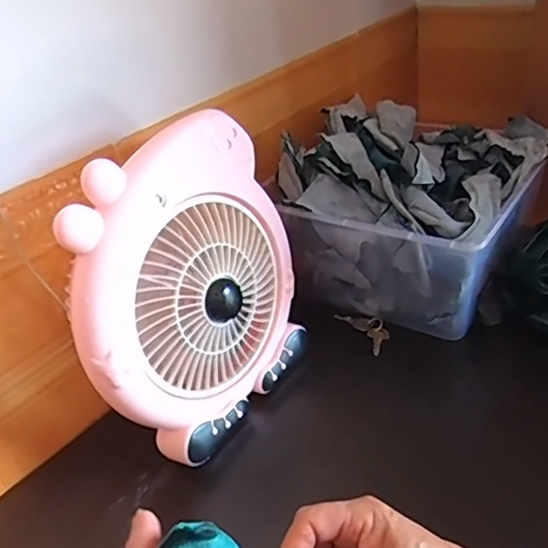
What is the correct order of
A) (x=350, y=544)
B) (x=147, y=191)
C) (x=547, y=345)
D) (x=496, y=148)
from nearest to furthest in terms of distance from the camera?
1. (x=350, y=544)
2. (x=147, y=191)
3. (x=547, y=345)
4. (x=496, y=148)

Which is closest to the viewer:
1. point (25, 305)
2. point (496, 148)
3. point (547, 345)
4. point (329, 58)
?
point (25, 305)

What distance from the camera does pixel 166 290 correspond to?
47.6 centimetres

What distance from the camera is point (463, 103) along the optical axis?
106.1cm

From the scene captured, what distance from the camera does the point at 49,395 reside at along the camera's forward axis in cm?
56.2

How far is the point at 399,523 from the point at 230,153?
0.35m

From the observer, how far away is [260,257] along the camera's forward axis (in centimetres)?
57.2

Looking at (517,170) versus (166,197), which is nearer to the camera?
(166,197)

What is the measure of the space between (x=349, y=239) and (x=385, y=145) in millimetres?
140

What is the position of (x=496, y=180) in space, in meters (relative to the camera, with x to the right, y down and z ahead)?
(0.259, -0.108, 0.635)

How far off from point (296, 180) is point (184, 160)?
19.8cm

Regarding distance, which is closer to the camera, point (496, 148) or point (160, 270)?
point (160, 270)

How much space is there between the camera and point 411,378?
24.28 inches

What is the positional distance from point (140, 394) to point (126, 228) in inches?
5.39

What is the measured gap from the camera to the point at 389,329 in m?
0.65

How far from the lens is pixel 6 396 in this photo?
534mm

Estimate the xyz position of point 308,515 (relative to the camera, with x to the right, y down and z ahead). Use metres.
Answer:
(0.021, 0.148, 0.332)

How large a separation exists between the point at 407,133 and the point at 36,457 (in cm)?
56.5

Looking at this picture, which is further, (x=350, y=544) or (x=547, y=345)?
(x=547, y=345)

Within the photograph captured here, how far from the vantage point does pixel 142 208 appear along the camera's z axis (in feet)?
1.49

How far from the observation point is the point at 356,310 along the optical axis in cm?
68.4

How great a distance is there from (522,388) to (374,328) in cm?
17.9

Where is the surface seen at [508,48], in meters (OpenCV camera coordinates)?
(0.374, -0.358, 0.883)
